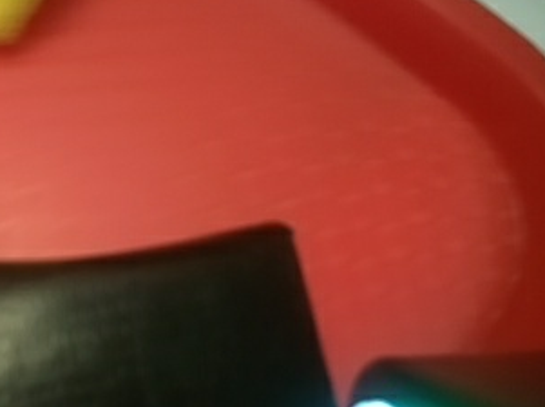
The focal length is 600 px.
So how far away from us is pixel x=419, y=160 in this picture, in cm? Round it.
17 centimeters.
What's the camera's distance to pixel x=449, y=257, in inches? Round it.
6 inches.
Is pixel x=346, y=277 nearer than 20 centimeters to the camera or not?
Yep.
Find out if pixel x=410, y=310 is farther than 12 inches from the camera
Nope.
